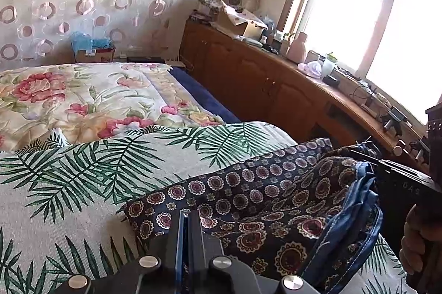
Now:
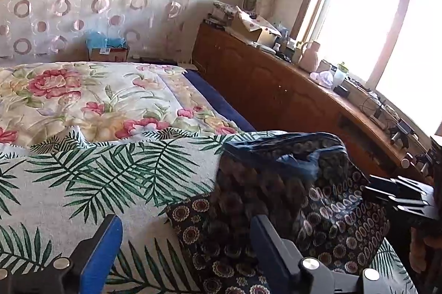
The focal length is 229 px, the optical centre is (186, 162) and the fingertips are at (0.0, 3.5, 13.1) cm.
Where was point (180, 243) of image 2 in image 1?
[137, 240]
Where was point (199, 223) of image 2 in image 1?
[152, 216]
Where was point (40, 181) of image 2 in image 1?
[6, 182]
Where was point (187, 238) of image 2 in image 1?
[143, 234]
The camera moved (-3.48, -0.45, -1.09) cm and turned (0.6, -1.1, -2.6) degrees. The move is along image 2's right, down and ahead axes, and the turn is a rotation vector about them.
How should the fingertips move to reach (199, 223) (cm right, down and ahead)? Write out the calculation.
Same point in image 1: (152, 216)
Lens distortion: small
With the camera's turn undone = (152, 216) rotated by (-0.6, 1.1, 2.6) degrees = (154, 217)
Disparity in x = 154 − 199 = -45 px
Pixels from centre = 154 − 186 = -32 px
Depth = (focal length × move right − pixels from centre × move ahead) / disparity = (229 × (-3.48) − (-32) × (-1.09)) / (-45) = (-796.92 − 34.88) / (-45) = -831.8 / (-45) = 18.5 cm
Right of the camera = (x − centre x) × depth / focal length = (199 − 186) × 18.5 / 229 = 1.1 cm
Down from the camera = (y − centre y) × depth / focal length = (223 − 162) × 18.5 / 229 = 4.9 cm
From the fingertips = (right, down, depth) − fingertips = (1.1, 4.9, 18.5) − (0.0, 3.5, 13.1) = (1.1, 1.4, 5.4) cm
If I closed now, would that point be between the fingertips? no
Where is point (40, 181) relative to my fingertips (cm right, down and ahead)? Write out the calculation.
Same point in image 1: (6, 182)
Lens distortion: too large to triangulate
Depth by eye ≈ 19.1 cm
Right of the camera ≈ -14.4 cm
Down from the camera ≈ 1.8 cm
From the fingertips = (right, down, depth) − fingertips = (-14.4, 1.8, 19.1) − (0.0, 3.5, 13.1) = (-14.4, -1.7, 6.0) cm
If I closed now, would that point be between the fingertips? no
